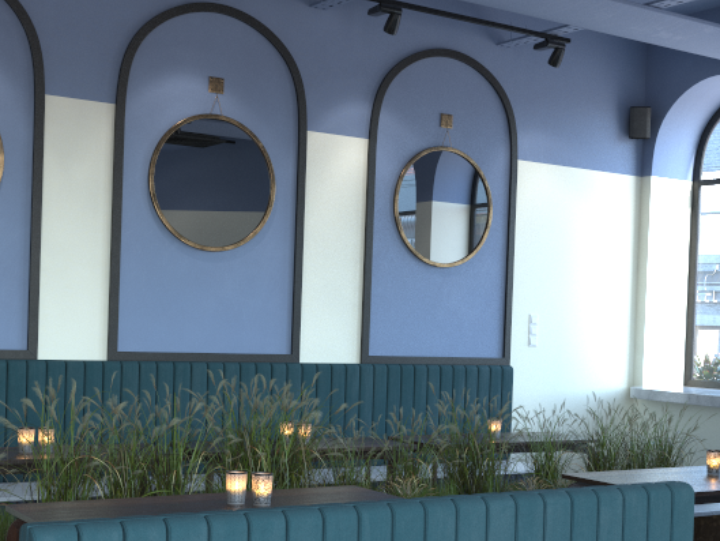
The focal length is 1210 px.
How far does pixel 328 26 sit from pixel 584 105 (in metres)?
2.31

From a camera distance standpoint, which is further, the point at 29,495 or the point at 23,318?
the point at 23,318

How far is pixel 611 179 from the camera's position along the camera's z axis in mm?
9501

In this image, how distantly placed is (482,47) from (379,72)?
36.7 inches

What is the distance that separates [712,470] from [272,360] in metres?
3.13

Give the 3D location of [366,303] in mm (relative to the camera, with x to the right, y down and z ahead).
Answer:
(48, 225, 8255)

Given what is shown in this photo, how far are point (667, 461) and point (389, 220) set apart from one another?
2596 millimetres

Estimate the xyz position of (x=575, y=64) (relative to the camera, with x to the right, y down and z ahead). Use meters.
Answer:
(1.65, -1.58, 9.31)

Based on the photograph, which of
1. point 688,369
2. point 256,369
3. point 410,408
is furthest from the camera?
point 688,369

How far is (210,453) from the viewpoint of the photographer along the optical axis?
19.2ft

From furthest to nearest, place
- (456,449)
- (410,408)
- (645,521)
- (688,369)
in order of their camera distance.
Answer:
1. (688,369)
2. (410,408)
3. (456,449)
4. (645,521)

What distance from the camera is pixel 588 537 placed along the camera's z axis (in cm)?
368

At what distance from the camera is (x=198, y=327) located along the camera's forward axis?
763cm

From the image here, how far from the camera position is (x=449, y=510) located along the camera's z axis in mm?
3402

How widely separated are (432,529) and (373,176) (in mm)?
5125

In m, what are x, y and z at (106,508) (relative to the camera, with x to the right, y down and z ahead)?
(-0.89, 0.84, 4.28)

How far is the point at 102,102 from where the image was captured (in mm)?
7339

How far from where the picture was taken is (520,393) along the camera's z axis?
8.99m

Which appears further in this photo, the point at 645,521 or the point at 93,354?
the point at 93,354

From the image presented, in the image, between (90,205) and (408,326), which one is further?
(408,326)

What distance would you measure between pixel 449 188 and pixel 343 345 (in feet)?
4.61

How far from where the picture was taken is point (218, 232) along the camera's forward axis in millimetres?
7703

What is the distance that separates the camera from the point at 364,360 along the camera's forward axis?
325 inches
